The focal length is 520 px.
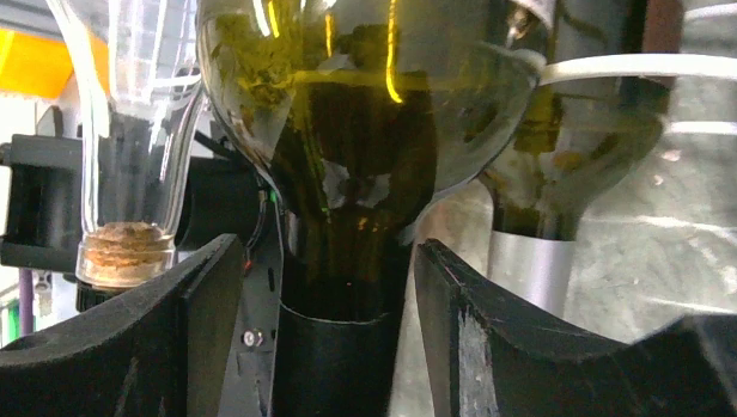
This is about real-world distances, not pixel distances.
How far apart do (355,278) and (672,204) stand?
0.149 metres

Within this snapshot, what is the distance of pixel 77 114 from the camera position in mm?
620

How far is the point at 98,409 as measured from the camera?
6.3 centimetres

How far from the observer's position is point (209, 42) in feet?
0.327

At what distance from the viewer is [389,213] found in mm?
105

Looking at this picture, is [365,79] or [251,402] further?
[251,402]

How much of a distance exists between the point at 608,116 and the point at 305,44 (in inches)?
4.42

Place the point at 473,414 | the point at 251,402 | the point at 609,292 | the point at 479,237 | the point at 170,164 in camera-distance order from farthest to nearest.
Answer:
the point at 251,402, the point at 479,237, the point at 609,292, the point at 170,164, the point at 473,414

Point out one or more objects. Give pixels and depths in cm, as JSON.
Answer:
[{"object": "wine bottle", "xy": [359, 124], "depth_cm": 9.3}]

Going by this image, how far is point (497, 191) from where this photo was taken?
0.181 meters

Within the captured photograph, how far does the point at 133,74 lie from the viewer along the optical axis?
0.171 meters

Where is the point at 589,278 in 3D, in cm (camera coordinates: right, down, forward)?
(9.1, 2.9, 21.9)

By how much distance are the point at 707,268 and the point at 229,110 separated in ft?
0.587

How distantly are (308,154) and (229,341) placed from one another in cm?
6.0

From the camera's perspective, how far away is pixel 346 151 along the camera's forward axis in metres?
0.096

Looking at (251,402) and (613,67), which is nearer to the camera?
(613,67)

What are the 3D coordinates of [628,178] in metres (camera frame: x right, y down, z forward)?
(0.103, -0.012, 0.210)

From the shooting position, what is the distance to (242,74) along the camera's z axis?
0.096 m
